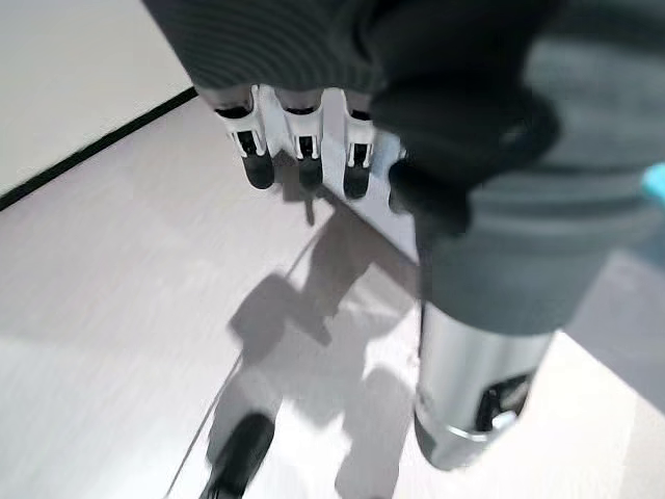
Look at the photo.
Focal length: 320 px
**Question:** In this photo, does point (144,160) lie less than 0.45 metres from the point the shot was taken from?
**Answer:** No.

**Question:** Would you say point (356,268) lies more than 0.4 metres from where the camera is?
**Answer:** Yes.

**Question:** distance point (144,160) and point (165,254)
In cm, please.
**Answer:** 20.8 centimetres.

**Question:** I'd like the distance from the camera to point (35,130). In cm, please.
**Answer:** 55.4 centimetres.

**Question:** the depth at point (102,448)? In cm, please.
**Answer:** 52.9 centimetres.

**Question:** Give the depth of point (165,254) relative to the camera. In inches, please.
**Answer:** 25.2 inches.

